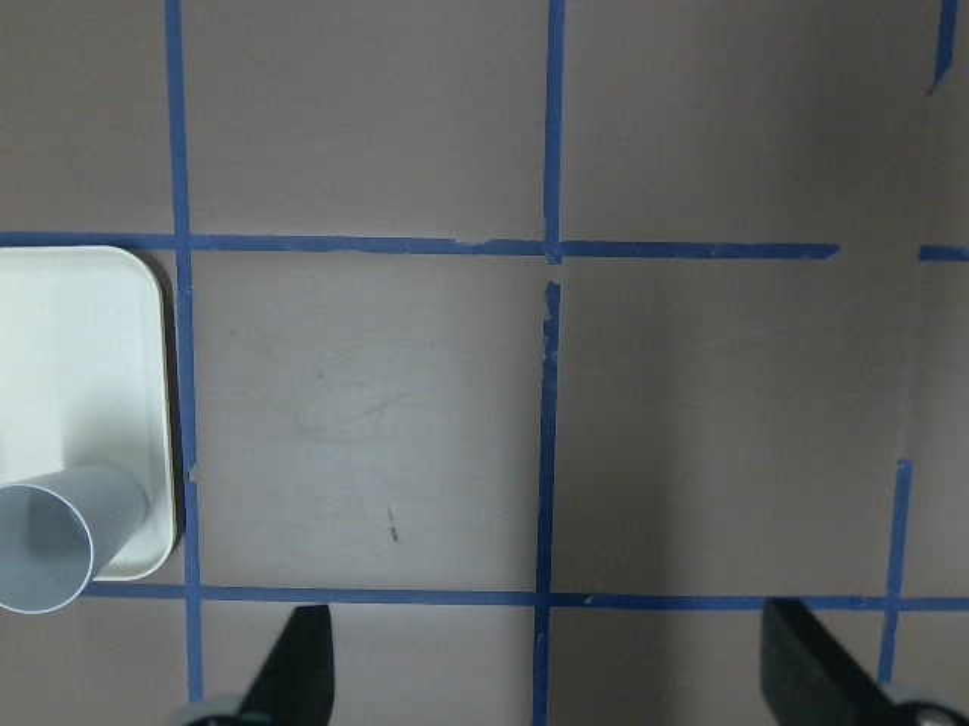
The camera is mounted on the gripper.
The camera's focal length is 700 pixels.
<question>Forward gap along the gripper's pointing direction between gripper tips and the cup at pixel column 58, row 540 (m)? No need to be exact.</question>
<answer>approximately 0.28 m</answer>
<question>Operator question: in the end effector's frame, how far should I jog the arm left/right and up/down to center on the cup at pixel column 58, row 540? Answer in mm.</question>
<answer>left by 295 mm / down by 90 mm</answer>
